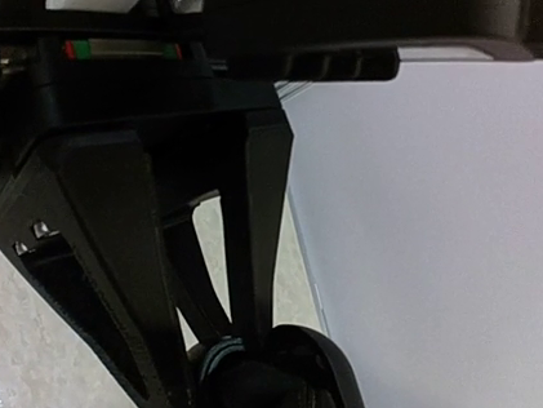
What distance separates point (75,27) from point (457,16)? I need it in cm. That's roughly 7.2 cm.
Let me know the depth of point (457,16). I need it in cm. The depth is 4.3 cm.
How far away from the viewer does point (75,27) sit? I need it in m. Close to 0.079 m.
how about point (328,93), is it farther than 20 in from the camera yes
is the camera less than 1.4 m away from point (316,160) yes
